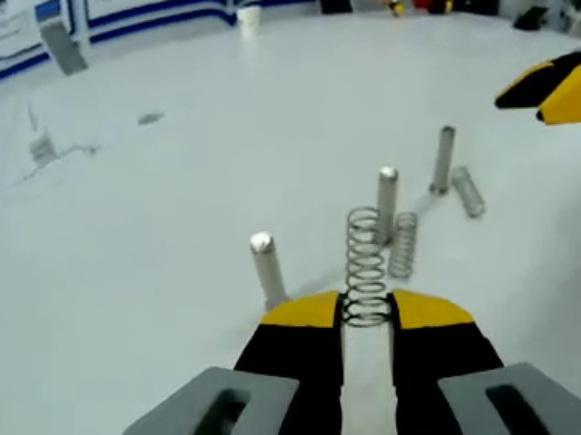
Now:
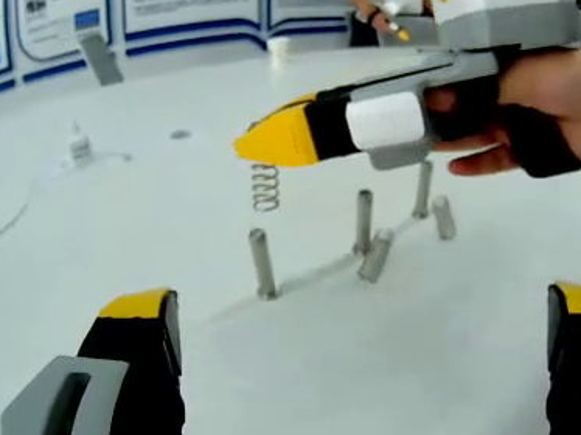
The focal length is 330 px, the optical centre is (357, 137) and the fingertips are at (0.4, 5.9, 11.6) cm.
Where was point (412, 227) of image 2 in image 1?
[434, 206]
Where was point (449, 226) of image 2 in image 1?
[476, 200]
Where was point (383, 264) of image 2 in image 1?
[412, 255]
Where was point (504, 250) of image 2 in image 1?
[537, 224]
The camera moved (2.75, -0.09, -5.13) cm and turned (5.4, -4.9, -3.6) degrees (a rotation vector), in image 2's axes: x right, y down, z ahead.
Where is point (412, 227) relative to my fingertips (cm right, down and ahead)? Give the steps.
Match in image 1: (434, 206)
Lens distortion: small
With the camera's turn undone = (434, 206) rotated by (-5.4, 4.9, 3.6) degrees = (461, 247)
Parallax in x = 461 - 412 = 49 px
Pixels from centre = 461 - 357 = 104 px
Depth = (focal length * move right - pixels from centre * move ahead) / parallax = (330 * 2.75 - 104 * (-5.13)) / 49 = (907.5 - (-533.52)) / 49 = 1441.02 / 49 = 29.4 cm
Right of the camera ~ 5.1 cm
Down from the camera ~ 8.4 cm
From the fingertips = (right, down, depth) - fingertips = (5.1, 8.4, 29.4) - (0.4, 5.9, 11.6) = (4.7, 2.5, 17.8) cm
Between the fingers? no
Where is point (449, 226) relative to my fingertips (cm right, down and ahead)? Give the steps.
Match in image 1: (476, 200)
Lens distortion: small
With the camera's turn undone = (476, 200) rotated by (-5.4, 4.9, 3.6) degrees = (507, 245)
Parallax in x = 507 - 449 = 58 px
Pixels from centre = 507 - 357 = 150 px
Depth = (focal length * move right - pixels from centre * move ahead) / parallax = (330 * 2.75 - 150 * (-5.13)) / 58 = (907.5 - (-769.5)) / 58 = 1677 / 58 = 28.9 cm
Right of the camera ~ 8.6 cm
Down from the camera ~ 8.3 cm
From the fingertips = (right, down, depth) - fingertips = (8.6, 8.3, 28.9) - (0.4, 5.9, 11.6) = (8.2, 2.4, 17.3) cm
Between the fingers? no
